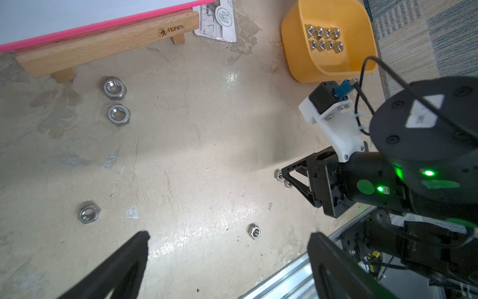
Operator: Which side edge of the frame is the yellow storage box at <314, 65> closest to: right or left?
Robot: Right
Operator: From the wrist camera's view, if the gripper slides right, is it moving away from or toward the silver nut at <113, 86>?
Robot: Away from
